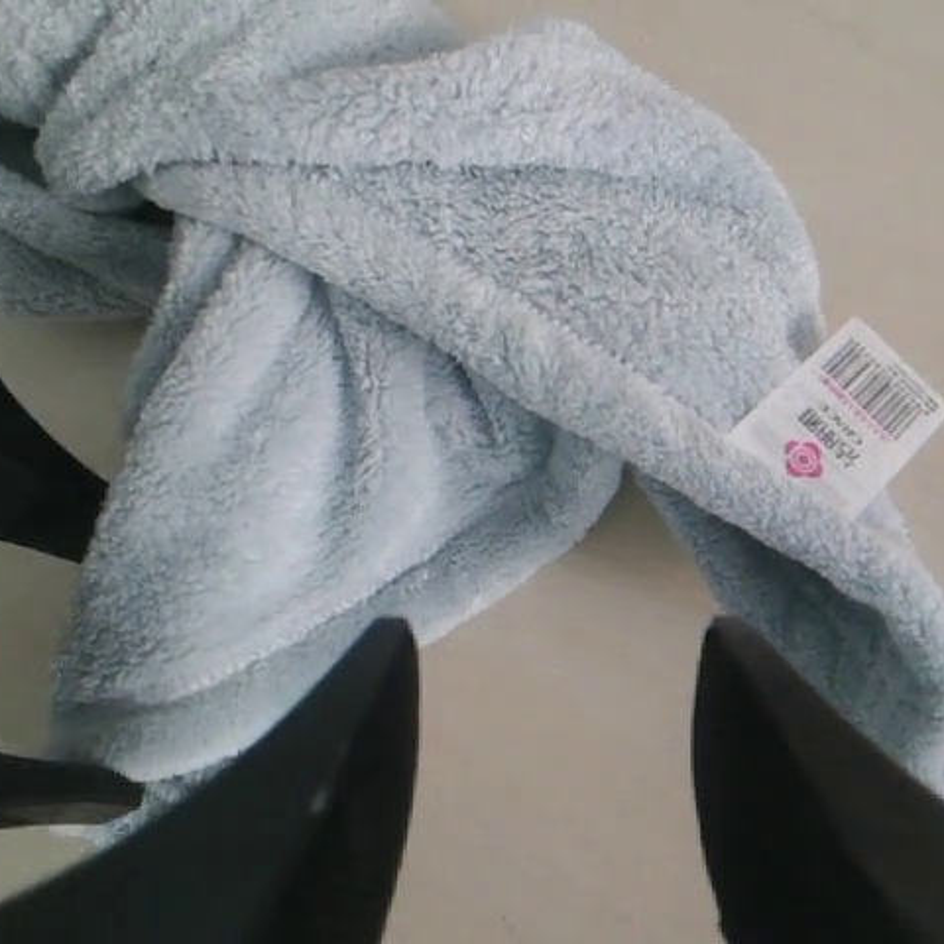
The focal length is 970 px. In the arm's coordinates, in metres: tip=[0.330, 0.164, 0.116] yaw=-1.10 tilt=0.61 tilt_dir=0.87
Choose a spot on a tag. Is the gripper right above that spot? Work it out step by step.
Tag: pixel (854, 413)
Going straight down, the gripper lands at: (677, 664)
Error right in the image ≈ 0.040 m
Error up in the image ≈ 0.052 m
Image right, in the arm's axes = (cos(yaw), sin(yaw)) = (cos(-1.10), sin(-1.10)) = (0.454, -0.891)
Image up, in the arm's axes = (-sin(yaw), cos(yaw)) = (0.891, 0.454)
Move = error right × image right + error up × image up = 0.040 × (0.454, -0.891) + 0.052 × (0.891, 0.454) = (0.064, -0.012) m
New position = tip + move = (0.330, 0.164) + (0.064, -0.012) = (0.394, 0.152) m
Length of the move = √(0.064² + (-0.012)²) = 0.065 m
Lined up (within 0.02 m)? 0.065 ≥ 0.02, so no
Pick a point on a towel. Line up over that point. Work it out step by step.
Towel: pixel (453, 280)
Going straight down, the gripper lands at: (677, 664)
Error right in the image ≈ -0.037 m
Error up in the image ≈ 0.076 m
Image right, in the arm's axes = (cos(yaw), sin(yaw)) = (cos(-1.10), sin(-1.10)) = (0.454, -0.891)
Image up, in the arm's axes = (-sin(yaw), cos(yaw)) = (0.891, 0.454)
Move = error right × image right + error up × image up = -0.037 × (0.454, -0.891) + 0.076 × (0.891, 0.454) = (0.051, 0.067) m
New position = tip + move = (0.330, 0.164) + (0.051, 0.067) = (0.381, 0.231) m
Length of the move = √(0.051² + 0.067²) = 0.084 m
Lined up to begin with (within 0.02 m)? 0.084 ≥ 0.02, so no
